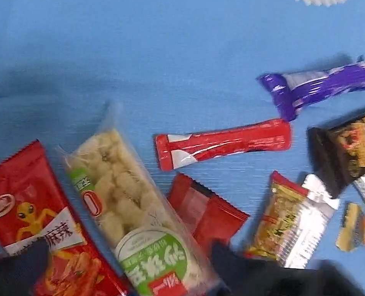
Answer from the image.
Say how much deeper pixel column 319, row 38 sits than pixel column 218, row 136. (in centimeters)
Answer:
3.6cm.
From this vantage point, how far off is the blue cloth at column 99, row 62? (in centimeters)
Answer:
19.0cm.
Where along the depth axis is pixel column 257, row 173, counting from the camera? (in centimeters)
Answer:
19.9cm.
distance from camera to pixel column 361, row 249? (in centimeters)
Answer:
20.9cm.
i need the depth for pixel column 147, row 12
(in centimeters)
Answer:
20.3cm.
